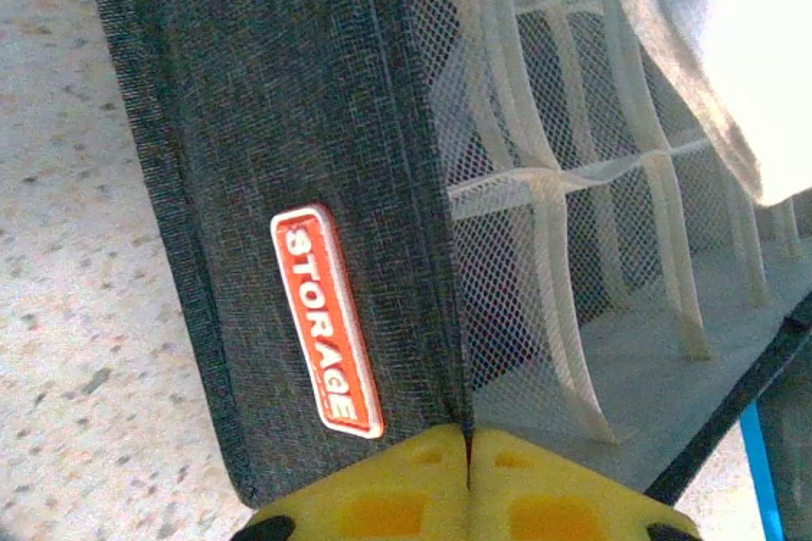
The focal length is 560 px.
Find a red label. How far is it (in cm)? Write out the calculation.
Position in the image: (314, 276)
Endpoints: (296, 211), (357, 434)
Size in the image = sqrt((357 - 296)**2 + (434 - 211)**2) = 231 px
Real size ~ 4.6 cm
Distance = focal length * real size / size in the image = 560 * 4.6 / 231 = 11.2 cm
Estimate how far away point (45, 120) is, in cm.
13.7
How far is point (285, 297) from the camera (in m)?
0.119
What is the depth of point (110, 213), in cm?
14.5
